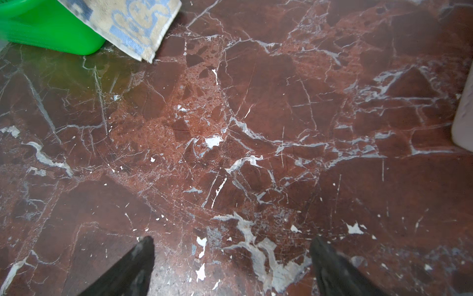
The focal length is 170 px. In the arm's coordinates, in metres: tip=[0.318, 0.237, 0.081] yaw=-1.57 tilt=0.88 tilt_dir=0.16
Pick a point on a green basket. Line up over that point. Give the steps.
Green basket: pixel (38, 23)
Where the gripper would land: (243, 236)
Error right in the picture ≈ -0.266 m
Error up in the picture ≈ 0.253 m
Picture right, in the arm's axes = (cos(yaw), sin(yaw)) = (cos(-1.57), sin(-1.57)) = (0.001, -1.000)
Picture up, in the arm's axes = (-sin(yaw), cos(yaw)) = (1.000, 0.001)
Move = error right × picture right + error up × picture up = -0.266 × (0.001, -1.000) + 0.253 × (1.000, 0.001) = (0.253, 0.266) m
Goal = tip + move = (0.318, 0.237) + (0.253, 0.266) = (0.571, 0.503) m
Length of the move = √(0.253² + 0.266²) = 0.367 m
Already lined up (within 0.02 m)? 0.367 ≥ 0.02, so no
